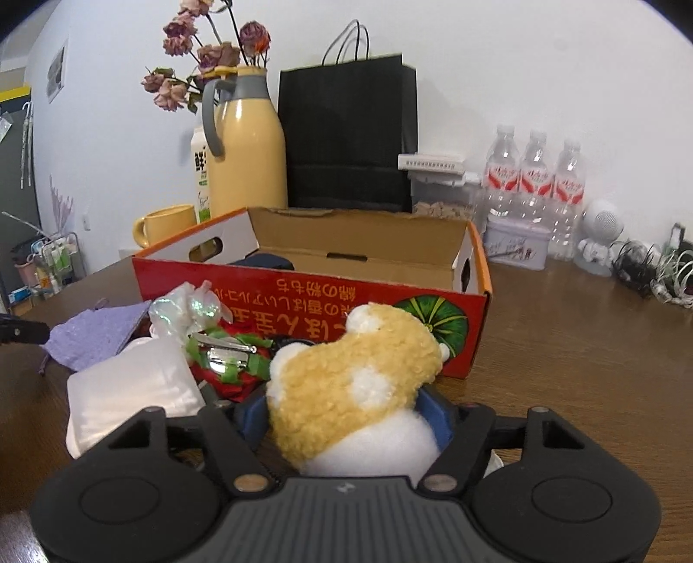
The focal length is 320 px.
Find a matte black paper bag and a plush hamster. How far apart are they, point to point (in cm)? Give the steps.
Matte black paper bag: pixel (347, 118), depth ≈ 47.7 cm
Plush hamster: pixel (340, 401), depth ≈ 10.9 cm
Offset across the image ≈ 36.1 cm
Depth offset = 47.7 - 10.9 = 36.8 cm
Distance = √(offset across the image² + depth offset²) = √(36.1² + 36.8²) = 51.6 cm
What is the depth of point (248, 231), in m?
0.462
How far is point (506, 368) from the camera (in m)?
0.235
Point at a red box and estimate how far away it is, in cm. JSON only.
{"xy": [427, 266], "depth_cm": 41.8}
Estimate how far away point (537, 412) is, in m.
0.080
